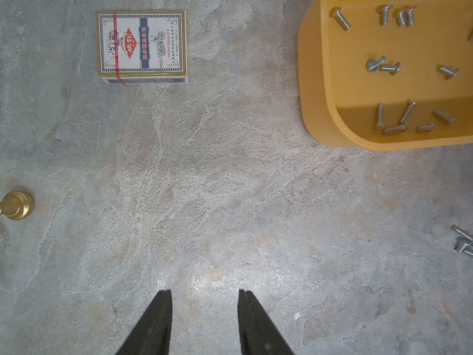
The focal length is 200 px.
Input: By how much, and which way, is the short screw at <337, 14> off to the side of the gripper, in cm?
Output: 13.6 cm to the right
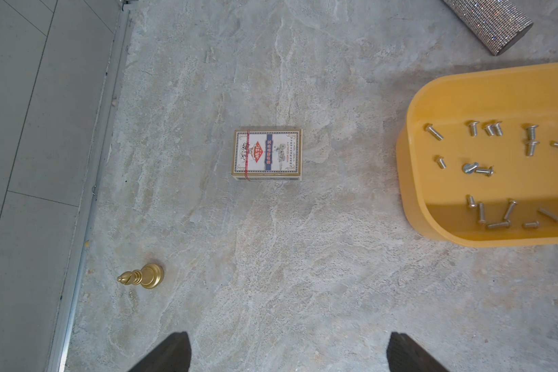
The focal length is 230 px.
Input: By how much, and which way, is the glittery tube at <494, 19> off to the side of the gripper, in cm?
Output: 24.3 cm to the right
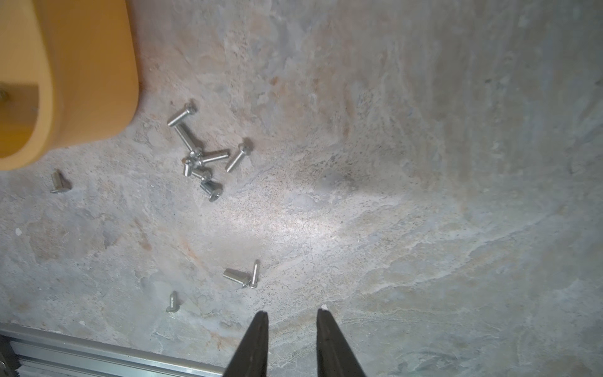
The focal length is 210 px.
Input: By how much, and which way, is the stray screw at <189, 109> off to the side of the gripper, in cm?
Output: 7.2 cm to the left
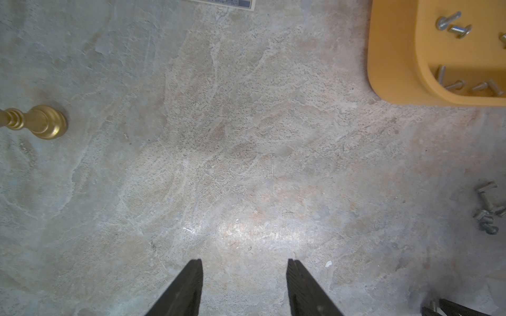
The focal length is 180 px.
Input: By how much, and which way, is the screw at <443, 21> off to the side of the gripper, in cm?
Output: 20.1 cm to the right
